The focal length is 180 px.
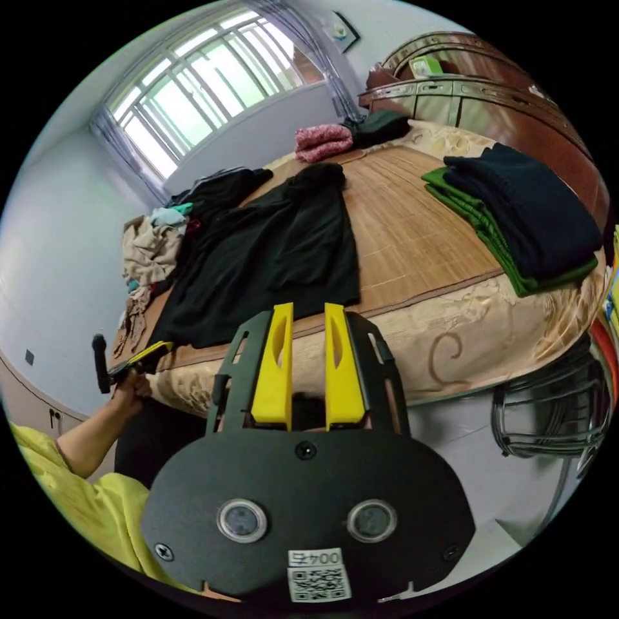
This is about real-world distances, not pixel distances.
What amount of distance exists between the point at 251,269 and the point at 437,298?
1.378ft

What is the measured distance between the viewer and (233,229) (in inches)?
25.54

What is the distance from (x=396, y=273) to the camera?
27.0 centimetres

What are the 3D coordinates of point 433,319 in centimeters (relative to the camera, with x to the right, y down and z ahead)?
(17.3, 0.7, 21.1)

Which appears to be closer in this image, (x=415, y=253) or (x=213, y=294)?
(x=415, y=253)

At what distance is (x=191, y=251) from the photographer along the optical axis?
2.613ft

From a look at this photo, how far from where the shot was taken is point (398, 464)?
4.0cm

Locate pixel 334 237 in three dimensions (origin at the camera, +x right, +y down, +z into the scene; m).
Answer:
(0.059, -0.162, 0.360)

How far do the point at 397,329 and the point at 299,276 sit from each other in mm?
200

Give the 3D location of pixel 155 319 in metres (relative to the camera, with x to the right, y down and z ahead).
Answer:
(-0.714, 0.025, 0.671)

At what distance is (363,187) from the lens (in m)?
0.464

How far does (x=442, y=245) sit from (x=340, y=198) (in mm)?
322

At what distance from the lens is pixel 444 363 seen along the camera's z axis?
0.671ft

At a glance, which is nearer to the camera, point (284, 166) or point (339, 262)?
point (339, 262)

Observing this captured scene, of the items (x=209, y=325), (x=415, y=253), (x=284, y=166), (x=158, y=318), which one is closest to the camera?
(x=415, y=253)

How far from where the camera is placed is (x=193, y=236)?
2.584ft

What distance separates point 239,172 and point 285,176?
0.963ft

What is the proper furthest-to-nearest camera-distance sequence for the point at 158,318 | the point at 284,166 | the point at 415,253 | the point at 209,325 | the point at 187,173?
the point at 187,173, the point at 284,166, the point at 158,318, the point at 209,325, the point at 415,253

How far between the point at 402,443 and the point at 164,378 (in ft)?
1.986

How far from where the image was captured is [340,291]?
11.61 inches

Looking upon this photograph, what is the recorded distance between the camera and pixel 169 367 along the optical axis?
424mm

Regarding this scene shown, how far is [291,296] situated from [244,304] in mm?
126

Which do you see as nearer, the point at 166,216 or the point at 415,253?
the point at 415,253
